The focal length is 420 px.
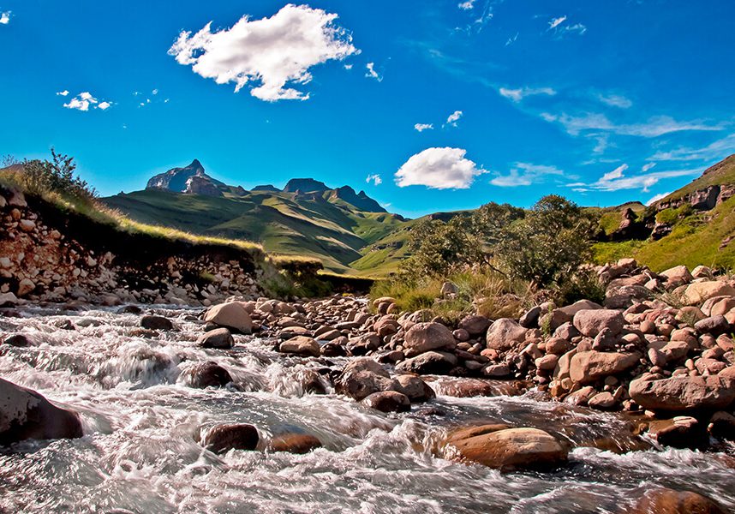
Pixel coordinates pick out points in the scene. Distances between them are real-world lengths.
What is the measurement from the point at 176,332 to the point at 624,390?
9.54 m

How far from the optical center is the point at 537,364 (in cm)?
782

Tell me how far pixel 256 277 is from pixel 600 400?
63.1 feet

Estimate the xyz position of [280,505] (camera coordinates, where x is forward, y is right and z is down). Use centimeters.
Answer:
(356, -74, 211)

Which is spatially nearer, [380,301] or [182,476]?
[182,476]

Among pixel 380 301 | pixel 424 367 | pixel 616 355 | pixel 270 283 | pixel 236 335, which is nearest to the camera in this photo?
pixel 616 355

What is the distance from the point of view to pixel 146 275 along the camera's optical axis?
55.2 ft

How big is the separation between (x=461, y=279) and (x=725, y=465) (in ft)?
31.2

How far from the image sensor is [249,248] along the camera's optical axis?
2347 centimetres

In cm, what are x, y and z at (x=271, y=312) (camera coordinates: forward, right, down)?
(1584, -361, 209)

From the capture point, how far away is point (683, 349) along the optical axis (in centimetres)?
648

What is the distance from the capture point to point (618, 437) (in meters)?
5.25

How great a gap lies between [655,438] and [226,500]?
16.4ft

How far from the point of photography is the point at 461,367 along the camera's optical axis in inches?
342

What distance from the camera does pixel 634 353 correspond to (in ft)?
22.1

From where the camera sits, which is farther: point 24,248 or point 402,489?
point 24,248

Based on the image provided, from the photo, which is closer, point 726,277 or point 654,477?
point 654,477

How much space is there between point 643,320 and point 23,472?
376 inches

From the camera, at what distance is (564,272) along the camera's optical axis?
37.1 feet

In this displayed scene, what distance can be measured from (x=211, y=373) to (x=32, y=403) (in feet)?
8.84

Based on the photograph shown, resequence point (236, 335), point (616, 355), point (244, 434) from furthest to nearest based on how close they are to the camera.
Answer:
1. point (236, 335)
2. point (616, 355)
3. point (244, 434)

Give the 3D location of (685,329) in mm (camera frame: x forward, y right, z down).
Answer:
(7066, 5371, 1222)

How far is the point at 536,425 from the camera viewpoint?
18.7 ft
